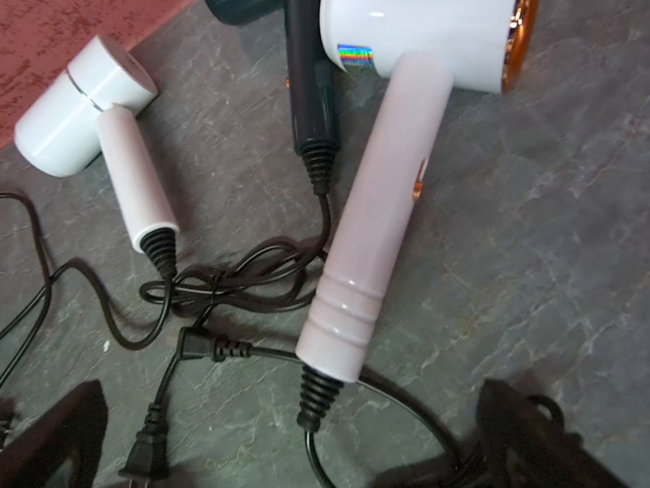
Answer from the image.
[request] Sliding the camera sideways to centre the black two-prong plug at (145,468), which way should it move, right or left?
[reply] Left.
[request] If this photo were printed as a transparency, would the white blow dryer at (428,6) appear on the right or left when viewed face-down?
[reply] Left.
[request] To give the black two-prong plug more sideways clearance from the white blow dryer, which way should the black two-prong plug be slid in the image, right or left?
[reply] Left.
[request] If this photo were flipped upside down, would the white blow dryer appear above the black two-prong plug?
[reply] No.
